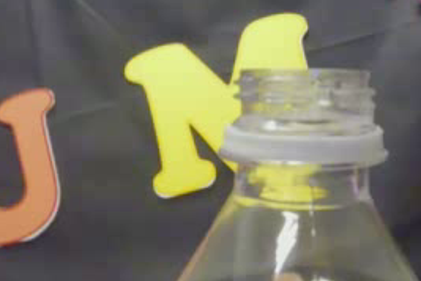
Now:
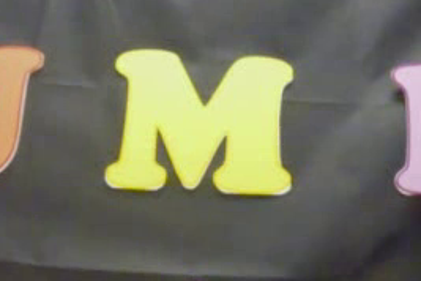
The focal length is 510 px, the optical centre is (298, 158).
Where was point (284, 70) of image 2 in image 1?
[296, 21]
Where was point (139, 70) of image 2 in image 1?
[150, 72]
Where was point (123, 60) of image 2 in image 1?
[132, 68]
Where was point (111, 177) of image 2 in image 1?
[161, 188]
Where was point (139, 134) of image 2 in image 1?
[173, 136]
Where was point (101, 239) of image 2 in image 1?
[174, 252]
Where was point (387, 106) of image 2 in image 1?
[416, 23]
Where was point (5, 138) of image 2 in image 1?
[46, 184]
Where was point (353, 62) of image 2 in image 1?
out of view
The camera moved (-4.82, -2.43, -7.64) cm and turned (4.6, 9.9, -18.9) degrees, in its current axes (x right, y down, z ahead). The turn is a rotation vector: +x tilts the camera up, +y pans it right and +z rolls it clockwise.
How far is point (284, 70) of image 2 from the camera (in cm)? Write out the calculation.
In image 1: (296, 21)
Lens distortion: too large to triangulate
Estimated depth ≈ 97.7 cm
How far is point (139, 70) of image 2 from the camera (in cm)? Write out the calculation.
In image 1: (150, 72)
Lens distortion: too large to triangulate
Estimated depth ≈ 90.9 cm
